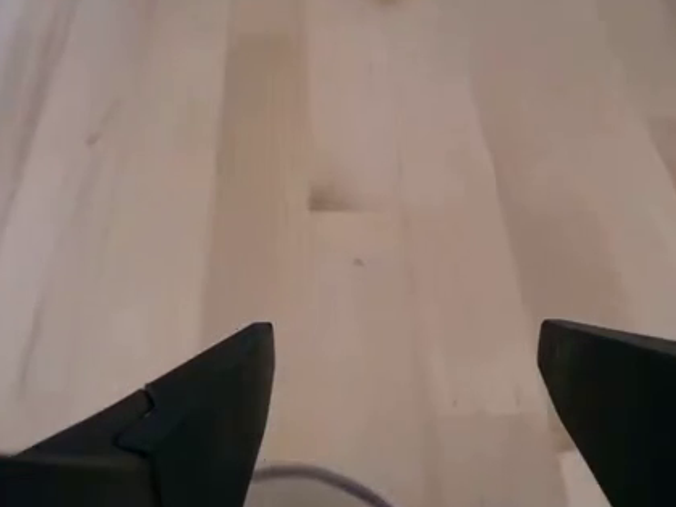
Of the point at (459, 68) and the point at (601, 396), the camera is closer to the point at (601, 396).
The camera depth at the point at (671, 490) is 0.067 metres.
Out of the point at (47, 195) and the point at (528, 84), the one further from the camera is the point at (528, 84).
Along the camera's viewing axis, the point at (208, 403) is 0.075 metres out.
Along the camera's viewing axis, the point at (438, 242) is 0.246 metres out.
The distance separating the point at (528, 84) and the point at (47, 195) is roughly 0.264 metres.
